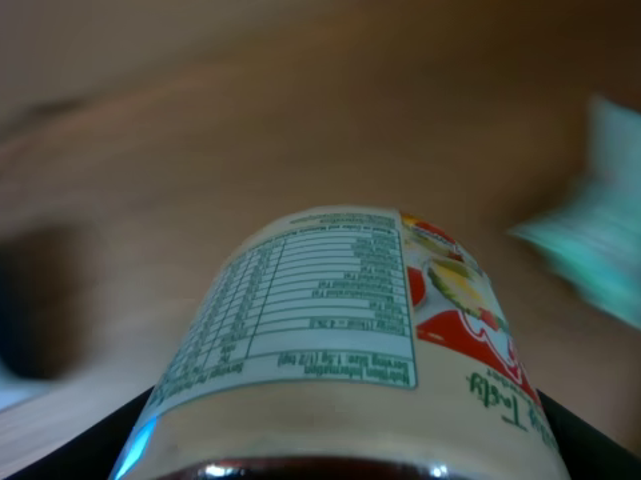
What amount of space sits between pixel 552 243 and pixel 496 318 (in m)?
0.250

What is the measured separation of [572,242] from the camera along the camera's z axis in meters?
0.291

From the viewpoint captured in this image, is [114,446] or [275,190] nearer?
[114,446]

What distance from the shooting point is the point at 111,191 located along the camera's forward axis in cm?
33.2

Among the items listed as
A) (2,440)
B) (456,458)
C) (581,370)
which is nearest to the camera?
(456,458)

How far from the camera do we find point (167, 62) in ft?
1.129

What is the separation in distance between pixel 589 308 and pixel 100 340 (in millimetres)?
339

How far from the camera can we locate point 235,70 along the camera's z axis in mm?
341

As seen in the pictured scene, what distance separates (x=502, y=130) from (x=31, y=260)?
14.18 inches

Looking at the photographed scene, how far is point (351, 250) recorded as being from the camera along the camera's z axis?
0.266 feet

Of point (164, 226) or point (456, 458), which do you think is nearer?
point (456, 458)

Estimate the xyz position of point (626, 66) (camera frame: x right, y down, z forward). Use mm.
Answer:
(232, -132, 311)

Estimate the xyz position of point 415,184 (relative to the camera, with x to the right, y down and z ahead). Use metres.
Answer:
(0.069, -0.040, 0.310)

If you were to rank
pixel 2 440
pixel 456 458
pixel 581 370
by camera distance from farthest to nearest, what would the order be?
pixel 2 440 → pixel 581 370 → pixel 456 458

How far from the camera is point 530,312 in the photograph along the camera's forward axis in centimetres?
28.6

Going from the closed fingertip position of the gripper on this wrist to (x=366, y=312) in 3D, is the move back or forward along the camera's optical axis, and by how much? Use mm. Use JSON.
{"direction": "back", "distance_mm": 27}

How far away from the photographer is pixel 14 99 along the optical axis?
0.352 metres

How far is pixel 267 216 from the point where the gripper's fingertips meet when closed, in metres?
0.232

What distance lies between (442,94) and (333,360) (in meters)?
0.304

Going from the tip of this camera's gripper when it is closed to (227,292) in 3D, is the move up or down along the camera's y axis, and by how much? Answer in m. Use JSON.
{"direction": "up", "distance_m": 0.024}

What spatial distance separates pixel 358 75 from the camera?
1.084ft

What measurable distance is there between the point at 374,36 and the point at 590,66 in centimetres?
16.6

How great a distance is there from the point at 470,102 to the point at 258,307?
29.6 cm

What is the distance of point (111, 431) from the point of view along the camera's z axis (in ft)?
0.232

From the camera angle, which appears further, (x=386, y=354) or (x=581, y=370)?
(x=581, y=370)

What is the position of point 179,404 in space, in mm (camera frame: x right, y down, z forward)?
(-20, 24, 63)

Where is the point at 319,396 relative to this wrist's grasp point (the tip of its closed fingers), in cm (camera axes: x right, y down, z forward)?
(-0.5, -1.4, -3.9)
